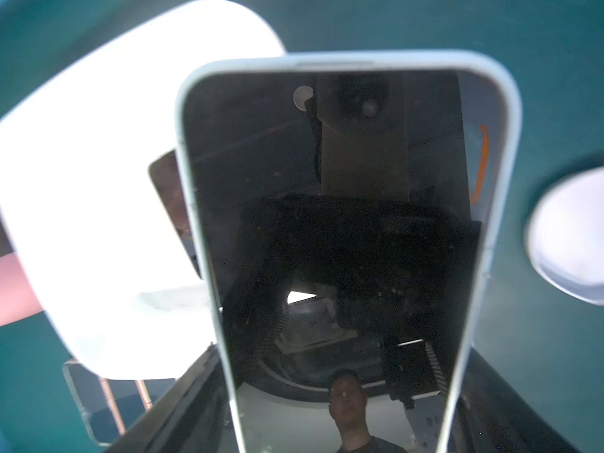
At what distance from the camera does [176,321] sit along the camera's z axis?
1.193 feet

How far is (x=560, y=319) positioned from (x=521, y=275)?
0.176 feet

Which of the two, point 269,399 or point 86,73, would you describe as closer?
point 269,399

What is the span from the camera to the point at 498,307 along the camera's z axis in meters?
0.247

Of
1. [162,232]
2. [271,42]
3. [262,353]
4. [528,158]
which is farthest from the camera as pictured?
[162,232]

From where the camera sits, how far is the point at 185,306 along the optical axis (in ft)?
1.205

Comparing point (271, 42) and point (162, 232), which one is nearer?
point (271, 42)

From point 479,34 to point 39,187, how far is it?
18.25 inches

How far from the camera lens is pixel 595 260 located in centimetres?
20.7

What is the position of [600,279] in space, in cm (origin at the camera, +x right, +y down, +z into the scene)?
(25.9, 4.3, 20.9)

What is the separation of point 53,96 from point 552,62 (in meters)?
0.430

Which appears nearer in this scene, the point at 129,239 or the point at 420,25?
the point at 420,25

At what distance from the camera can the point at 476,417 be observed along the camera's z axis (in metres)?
0.059

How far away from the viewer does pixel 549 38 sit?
7.30 inches

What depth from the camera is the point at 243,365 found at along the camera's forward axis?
0.075 metres

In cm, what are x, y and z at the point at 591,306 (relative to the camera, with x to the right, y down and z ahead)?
(26.3, 6.8, 22.0)

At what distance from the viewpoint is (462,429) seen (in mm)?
61

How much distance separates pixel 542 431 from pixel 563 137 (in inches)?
9.88

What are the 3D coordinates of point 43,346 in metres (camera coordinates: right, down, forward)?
(-0.430, 0.187, 0.495)

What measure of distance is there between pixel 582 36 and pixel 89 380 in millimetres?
729

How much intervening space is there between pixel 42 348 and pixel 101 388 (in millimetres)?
129

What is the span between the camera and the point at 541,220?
0.213 m

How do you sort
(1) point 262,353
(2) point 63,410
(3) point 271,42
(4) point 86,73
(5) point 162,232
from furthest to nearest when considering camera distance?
(2) point 63,410, (5) point 162,232, (4) point 86,73, (3) point 271,42, (1) point 262,353
